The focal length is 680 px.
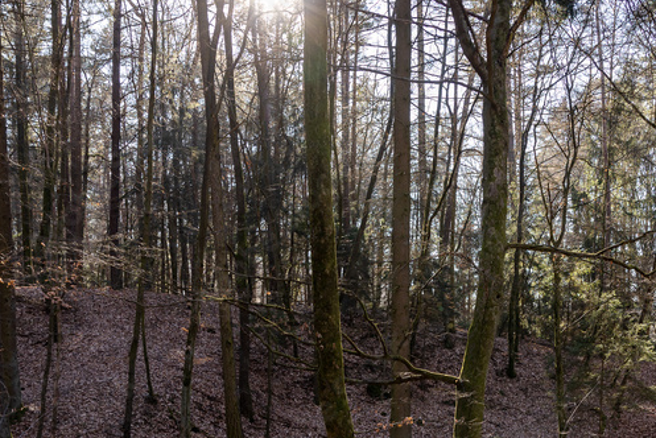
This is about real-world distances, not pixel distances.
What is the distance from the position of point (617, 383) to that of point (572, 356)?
86.7 inches

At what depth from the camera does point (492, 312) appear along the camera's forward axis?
8065 millimetres

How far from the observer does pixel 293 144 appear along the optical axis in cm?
2101

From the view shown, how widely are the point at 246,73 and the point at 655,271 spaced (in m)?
14.8

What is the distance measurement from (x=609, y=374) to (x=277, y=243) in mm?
7522

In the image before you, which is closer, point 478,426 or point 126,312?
point 478,426

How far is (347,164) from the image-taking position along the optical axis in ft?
76.1

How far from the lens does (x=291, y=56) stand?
1676cm

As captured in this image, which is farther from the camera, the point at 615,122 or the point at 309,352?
the point at 309,352

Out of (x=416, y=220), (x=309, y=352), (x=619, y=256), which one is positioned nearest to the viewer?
(x=619, y=256)

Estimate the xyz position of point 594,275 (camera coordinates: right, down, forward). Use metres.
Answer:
(5.87, 1.24, 14.41)

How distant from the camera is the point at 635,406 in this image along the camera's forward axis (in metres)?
12.8

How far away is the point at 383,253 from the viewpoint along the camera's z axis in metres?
23.8

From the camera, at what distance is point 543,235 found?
21537 millimetres

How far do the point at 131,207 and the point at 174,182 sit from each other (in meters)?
2.13

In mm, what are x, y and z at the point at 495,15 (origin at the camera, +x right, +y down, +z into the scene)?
(2081, -2508, 8268)

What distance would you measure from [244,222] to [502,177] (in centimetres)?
779

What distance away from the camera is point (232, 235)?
17.2m

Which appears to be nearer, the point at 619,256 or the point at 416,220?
the point at 619,256

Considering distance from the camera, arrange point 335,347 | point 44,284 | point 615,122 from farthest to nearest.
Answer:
point 615,122
point 44,284
point 335,347

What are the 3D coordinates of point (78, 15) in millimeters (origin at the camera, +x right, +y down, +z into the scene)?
(-5212, -4302, 15100)

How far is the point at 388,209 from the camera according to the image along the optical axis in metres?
25.0

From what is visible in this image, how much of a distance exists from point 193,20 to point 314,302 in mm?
11974
